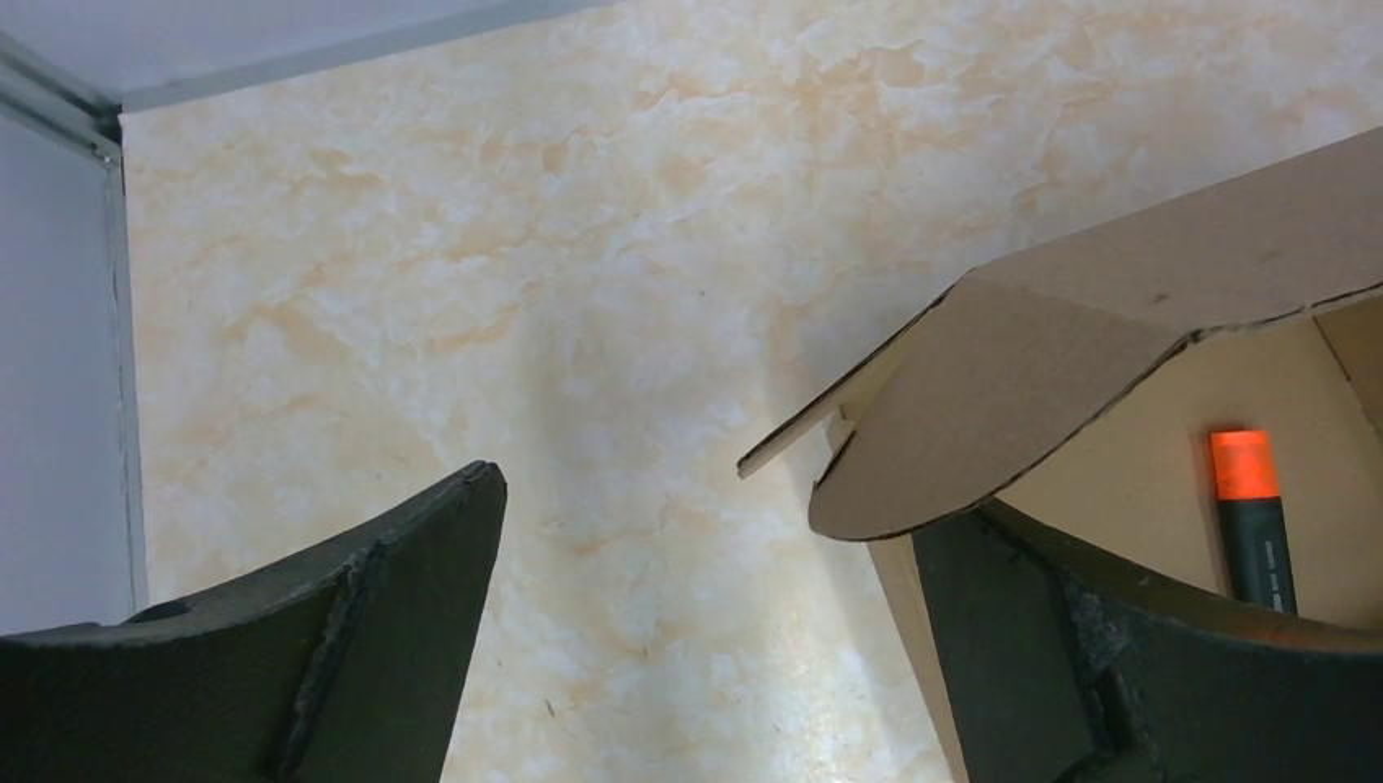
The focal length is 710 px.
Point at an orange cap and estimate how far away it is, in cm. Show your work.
Location: (1241, 452)
Edges: (1241, 431), (1248, 498)
Size in the image = √((1248 - 1241)² + (498 - 431)²) = 67 px
Actual size ≈ 3.2 cm
Depth = focal length × actual size / size in the image = 710 × 3.2 / 67 = 33.9 cm
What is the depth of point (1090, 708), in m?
0.08
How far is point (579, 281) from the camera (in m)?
0.39
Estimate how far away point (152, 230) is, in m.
0.41
